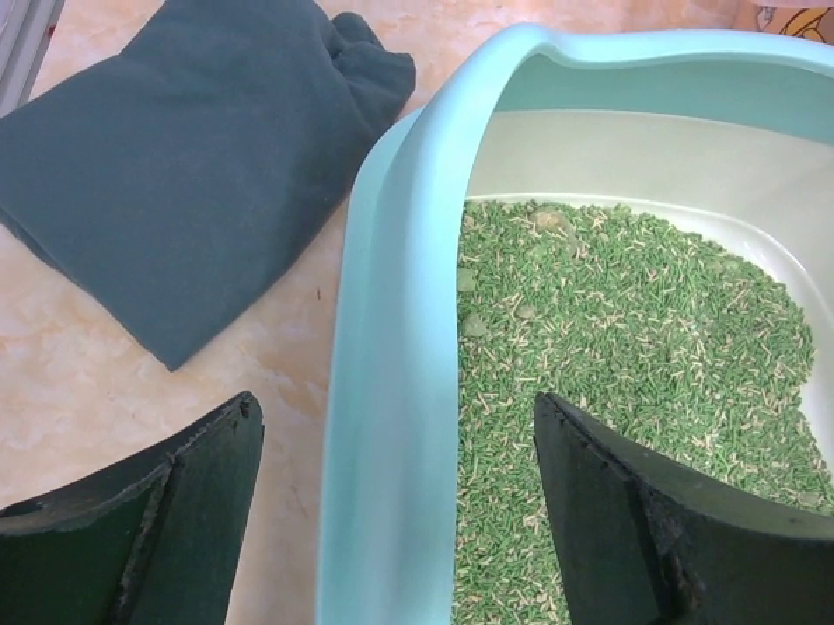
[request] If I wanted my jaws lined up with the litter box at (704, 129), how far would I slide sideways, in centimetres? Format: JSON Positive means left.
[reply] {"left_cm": -16.6}
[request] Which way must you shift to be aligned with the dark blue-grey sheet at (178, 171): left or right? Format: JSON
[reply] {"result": "left"}
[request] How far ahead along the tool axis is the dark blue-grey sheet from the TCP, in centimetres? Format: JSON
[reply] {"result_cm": 19.9}
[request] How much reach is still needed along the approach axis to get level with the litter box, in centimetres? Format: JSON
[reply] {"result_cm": 19.8}
